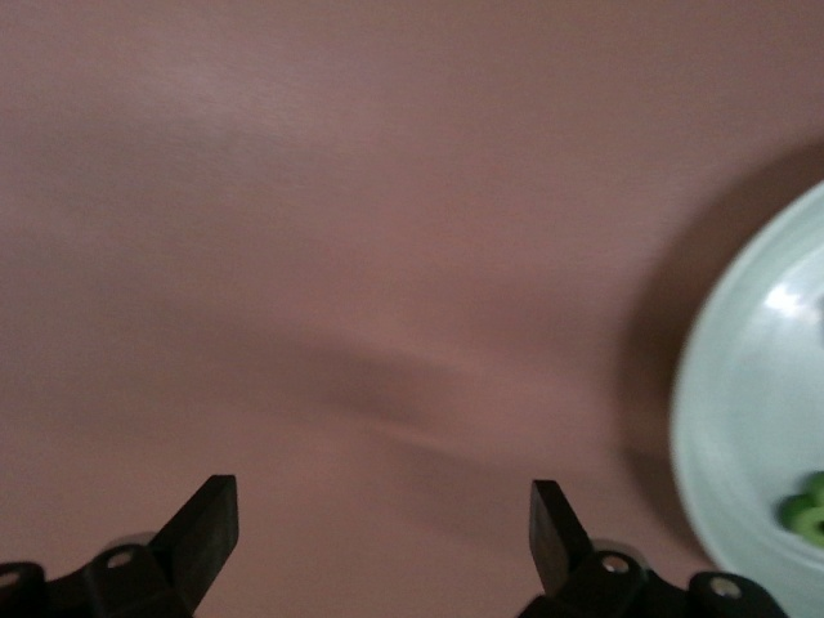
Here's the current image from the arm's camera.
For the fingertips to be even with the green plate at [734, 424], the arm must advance 4 centimeters.
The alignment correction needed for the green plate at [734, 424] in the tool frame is 14 centimeters to the right and 1 centimeter up.
